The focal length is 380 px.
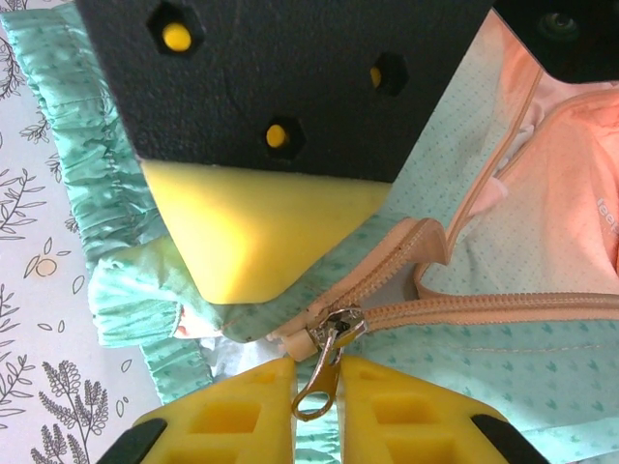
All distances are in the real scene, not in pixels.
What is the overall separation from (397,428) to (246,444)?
0.024 meters

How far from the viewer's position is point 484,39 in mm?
306

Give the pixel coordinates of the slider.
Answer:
(334,324)

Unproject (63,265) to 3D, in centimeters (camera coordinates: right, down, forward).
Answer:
(-10.5, 1.4, 15.8)

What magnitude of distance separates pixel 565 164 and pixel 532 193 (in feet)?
0.201

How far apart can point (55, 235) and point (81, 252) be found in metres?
0.013

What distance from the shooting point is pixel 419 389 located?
7.2 cm

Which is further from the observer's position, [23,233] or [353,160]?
[23,233]

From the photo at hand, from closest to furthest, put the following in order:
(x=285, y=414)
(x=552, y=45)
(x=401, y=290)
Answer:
1. (x=285, y=414)
2. (x=552, y=45)
3. (x=401, y=290)

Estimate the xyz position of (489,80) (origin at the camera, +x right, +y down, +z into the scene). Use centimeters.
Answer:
(14.2, -12.0, 29.9)

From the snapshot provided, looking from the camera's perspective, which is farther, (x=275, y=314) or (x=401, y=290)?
(x=401, y=290)

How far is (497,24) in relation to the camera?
1.045 feet

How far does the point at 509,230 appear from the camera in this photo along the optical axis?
0.866ft

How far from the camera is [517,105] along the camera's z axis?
1.012 ft

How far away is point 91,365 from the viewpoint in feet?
0.488

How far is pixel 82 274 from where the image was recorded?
0.160 meters

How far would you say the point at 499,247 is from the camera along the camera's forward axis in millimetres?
256

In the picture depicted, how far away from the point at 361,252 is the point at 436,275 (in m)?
0.132
